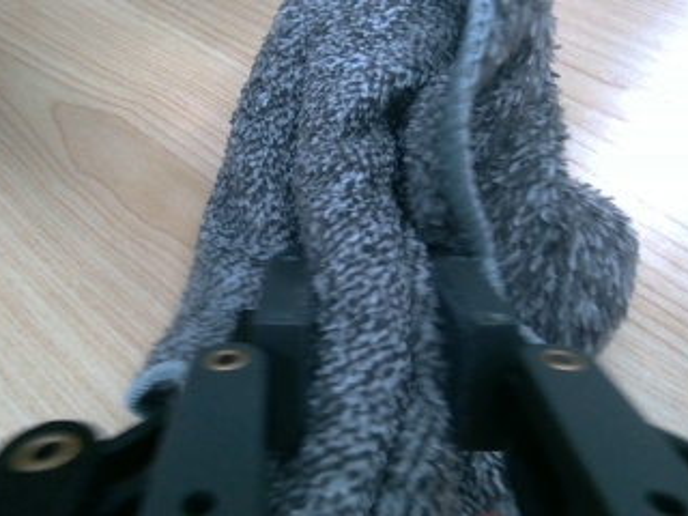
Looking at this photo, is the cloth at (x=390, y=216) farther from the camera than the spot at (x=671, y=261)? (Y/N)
N.
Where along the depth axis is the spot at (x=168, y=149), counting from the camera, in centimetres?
14.8 centimetres.
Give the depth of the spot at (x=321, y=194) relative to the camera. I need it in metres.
0.091 metres.
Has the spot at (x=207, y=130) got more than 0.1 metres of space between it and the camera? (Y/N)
Y.
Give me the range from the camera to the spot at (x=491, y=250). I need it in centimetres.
9.7 centimetres.
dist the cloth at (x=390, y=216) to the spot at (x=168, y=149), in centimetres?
9.1 centimetres.
